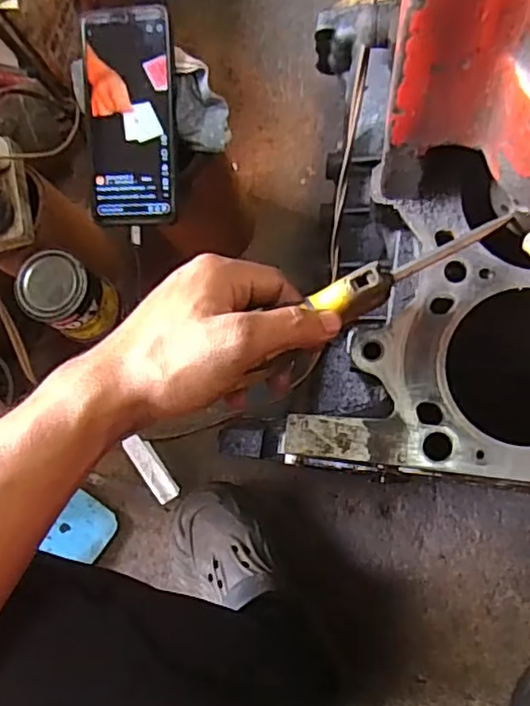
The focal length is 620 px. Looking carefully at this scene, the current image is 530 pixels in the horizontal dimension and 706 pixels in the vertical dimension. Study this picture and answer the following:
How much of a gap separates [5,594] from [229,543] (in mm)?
371

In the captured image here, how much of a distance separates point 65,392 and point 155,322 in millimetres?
52

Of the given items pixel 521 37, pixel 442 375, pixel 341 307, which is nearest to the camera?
pixel 521 37

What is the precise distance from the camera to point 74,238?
65.2 centimetres

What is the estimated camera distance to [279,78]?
0.790 m

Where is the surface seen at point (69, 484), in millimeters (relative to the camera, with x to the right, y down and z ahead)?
(-88, 60, 281)

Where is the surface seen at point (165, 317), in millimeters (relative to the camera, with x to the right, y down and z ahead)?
(-46, -15, 296)

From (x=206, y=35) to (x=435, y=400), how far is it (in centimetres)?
64.0

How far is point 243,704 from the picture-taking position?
17.60 inches

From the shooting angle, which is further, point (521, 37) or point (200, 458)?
point (200, 458)

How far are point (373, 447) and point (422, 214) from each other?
14.4 cm

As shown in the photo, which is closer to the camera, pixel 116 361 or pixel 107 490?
pixel 116 361

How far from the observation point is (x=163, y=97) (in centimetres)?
54.6

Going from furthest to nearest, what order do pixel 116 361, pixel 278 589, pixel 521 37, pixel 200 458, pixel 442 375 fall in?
pixel 200 458 > pixel 278 589 > pixel 442 375 > pixel 116 361 > pixel 521 37

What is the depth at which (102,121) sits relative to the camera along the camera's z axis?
55.6 cm

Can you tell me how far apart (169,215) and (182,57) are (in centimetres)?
12.5

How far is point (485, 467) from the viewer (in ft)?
1.126

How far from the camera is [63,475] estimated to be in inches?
10.90

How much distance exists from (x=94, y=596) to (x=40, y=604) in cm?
4.5

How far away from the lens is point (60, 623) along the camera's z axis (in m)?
0.321

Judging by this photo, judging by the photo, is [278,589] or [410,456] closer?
[410,456]

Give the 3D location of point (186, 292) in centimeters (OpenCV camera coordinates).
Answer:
(-3.7, -2.8, 30.6)

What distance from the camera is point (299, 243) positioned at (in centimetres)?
74.5
